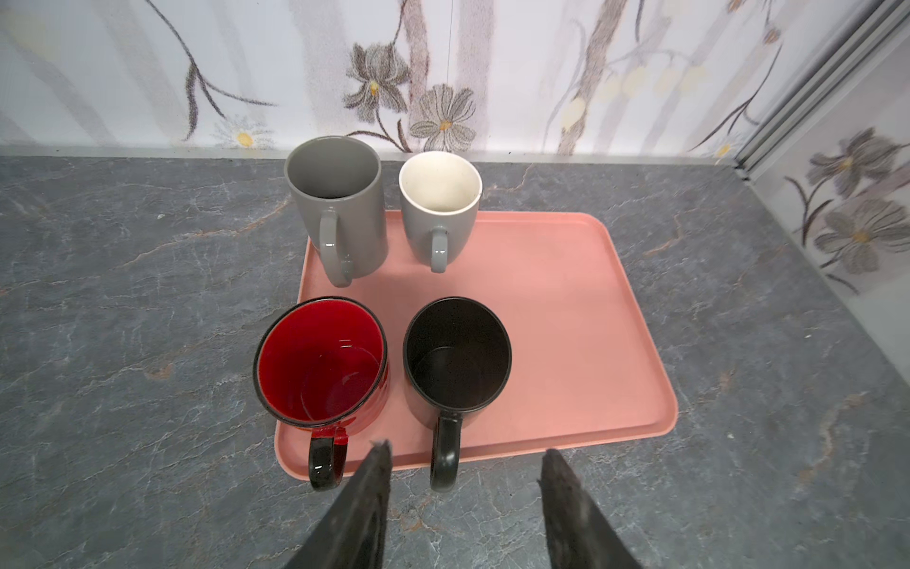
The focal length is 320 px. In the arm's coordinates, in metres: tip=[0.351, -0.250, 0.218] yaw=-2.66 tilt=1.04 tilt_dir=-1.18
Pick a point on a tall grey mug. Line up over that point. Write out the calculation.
Tall grey mug: at (340, 211)
Going straight down, the gripper lands at: (423, 487)
Error right in the picture ≈ -0.088 m
Error up in the picture ≈ 0.184 m
Picture right, in the arm's axes = (cos(yaw), sin(yaw)) = (cos(-2.66), sin(-2.66)) = (-0.886, -0.463)
Picture up, in the arm's axes = (-sin(yaw), cos(yaw)) = (0.463, -0.886)
Move = error right × picture right + error up × picture up = -0.088 × (-0.886, -0.463) + 0.184 × (0.463, -0.886) = (0.163, -0.122) m
New position = tip + move = (0.351, -0.250) + (0.163, -0.122) = (0.514, -0.372) m
Distance to move = √(0.163² + (-0.122)²) = 0.204 m
Lined up already (within 0.02 m)? 0.204 ≥ 0.02, so no
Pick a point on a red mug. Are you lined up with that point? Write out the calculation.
Red mug: at (320, 365)
Going straight down, the gripper lands at: (423, 487)
Error right in the picture ≈ -0.102 m
Error up in the picture ≈ 0.090 m
Picture right, in the arm's axes = (cos(yaw), sin(yaw)) = (cos(-2.66), sin(-2.66)) = (-0.886, -0.463)
Picture up, in the arm's axes = (-sin(yaw), cos(yaw)) = (0.463, -0.886)
Move = error right × picture right + error up × picture up = -0.102 × (-0.886, -0.463) + 0.090 × (0.463, -0.886) = (0.132, -0.033) m
New position = tip + move = (0.351, -0.250) + (0.132, -0.033) = (0.483, -0.283) m
Distance to move = √(0.132² + (-0.033)²) = 0.136 m
Lined up (within 0.02 m)? 0.136 ≥ 0.02, so no
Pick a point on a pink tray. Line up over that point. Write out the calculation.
Pink tray: at (567, 320)
Going straight down, the gripper lands at: (423, 487)
Error right in the picture ≈ 0.153 m
Error up in the picture ≈ 0.153 m
Picture right, in the arm's axes = (cos(yaw), sin(yaw)) = (cos(-2.66), sin(-2.66)) = (-0.886, -0.463)
Picture up, in the arm's axes = (-sin(yaw), cos(yaw)) = (0.463, -0.886)
Move = error right × picture right + error up × picture up = 0.153 × (-0.886, -0.463) + 0.153 × (0.463, -0.886) = (-0.065, -0.206) m
New position = tip + move = (0.351, -0.250) + (-0.065, -0.206) = (0.286, -0.456) m
Distance to move = √((-0.065)² + (-0.206)²) = 0.216 m
Lined up already (within 0.02 m)? 0.216 ≥ 0.02, so no
